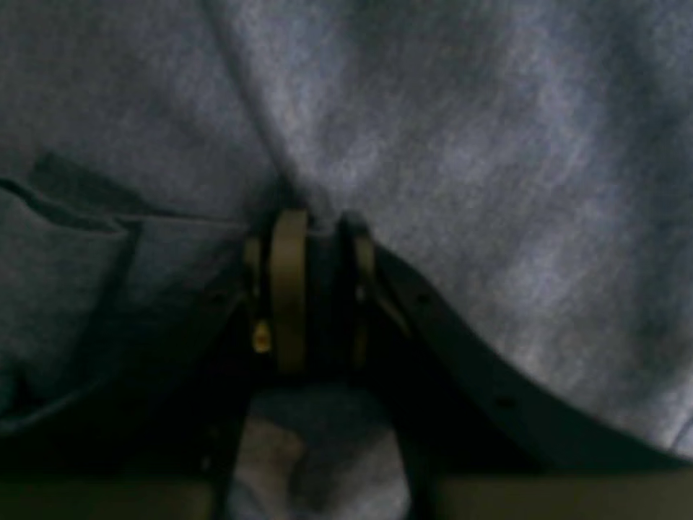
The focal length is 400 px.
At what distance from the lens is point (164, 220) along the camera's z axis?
10.9 centimetres

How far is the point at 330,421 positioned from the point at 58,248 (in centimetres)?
8.5

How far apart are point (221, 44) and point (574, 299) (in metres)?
0.12

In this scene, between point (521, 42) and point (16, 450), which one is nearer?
point (16, 450)

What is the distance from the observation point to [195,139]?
114 millimetres

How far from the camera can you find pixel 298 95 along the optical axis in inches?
4.32

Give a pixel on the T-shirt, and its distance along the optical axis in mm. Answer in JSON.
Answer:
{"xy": [471, 145], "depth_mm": 112}

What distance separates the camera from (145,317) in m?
0.11

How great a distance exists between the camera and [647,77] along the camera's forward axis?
0.11 meters

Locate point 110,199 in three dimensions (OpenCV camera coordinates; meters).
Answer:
(-0.071, -0.018, 0.115)

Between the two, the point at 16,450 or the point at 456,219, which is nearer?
the point at 16,450

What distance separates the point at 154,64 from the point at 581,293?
0.14m

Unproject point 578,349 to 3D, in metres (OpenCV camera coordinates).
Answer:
(0.069, 0.027, 0.123)

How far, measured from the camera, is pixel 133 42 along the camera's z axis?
10.9 cm

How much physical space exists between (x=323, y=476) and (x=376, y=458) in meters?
0.02

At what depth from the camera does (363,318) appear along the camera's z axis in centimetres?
9.0

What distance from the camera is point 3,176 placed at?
0.376ft
